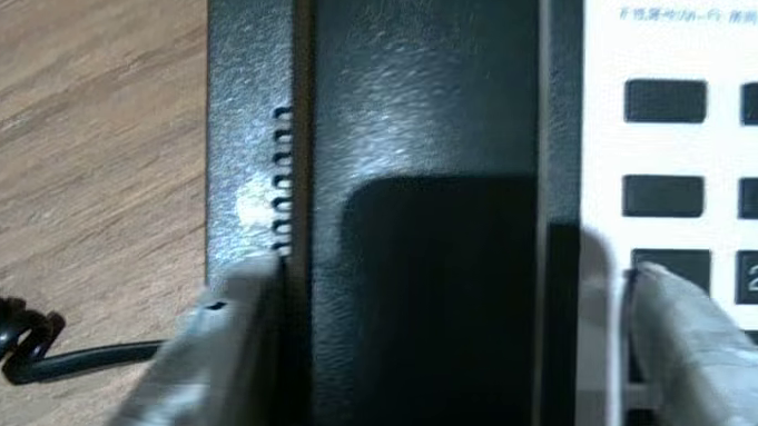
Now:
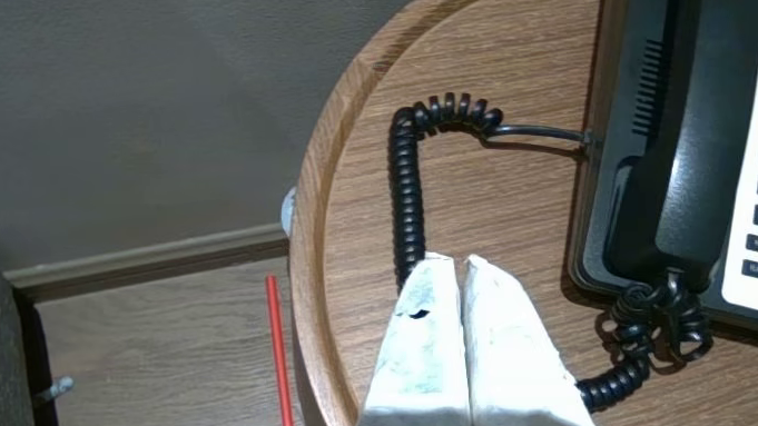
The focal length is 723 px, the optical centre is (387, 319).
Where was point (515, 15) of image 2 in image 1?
[66, 25]
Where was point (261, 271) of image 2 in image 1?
hidden
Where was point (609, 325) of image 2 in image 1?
out of view
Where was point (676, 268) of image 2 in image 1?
out of view
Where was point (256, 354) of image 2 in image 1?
hidden
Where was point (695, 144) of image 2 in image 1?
out of view
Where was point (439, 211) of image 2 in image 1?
out of view
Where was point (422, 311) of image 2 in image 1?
moved
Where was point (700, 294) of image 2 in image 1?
out of view
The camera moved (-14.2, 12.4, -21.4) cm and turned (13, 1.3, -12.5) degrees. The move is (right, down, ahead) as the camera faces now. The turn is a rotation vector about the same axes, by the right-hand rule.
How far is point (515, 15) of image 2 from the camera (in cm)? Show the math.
Match in image 1: (66, 25)
Lens distortion: small
Without the rotation = (66, 25) rotated by (-13, -1.3, 12.5) degrees = (120, 141)
Parallax in x = 120 - 515 = -395 px
Pixels from centre = 120 - 387 = -267 px
Depth = (focal length × move right - pixels from centre × move ahead) / parallax = (723 × (-14.2) - (-267) × (-21.4)) / (-395) = (-10266.6 - 5713.8) / (-395) = -15980.4 / (-395) = 40.5 cm
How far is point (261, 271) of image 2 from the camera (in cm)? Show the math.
Match in image 1: hidden, so can't triangulate
Depth by eye ≈ 101.1 cm
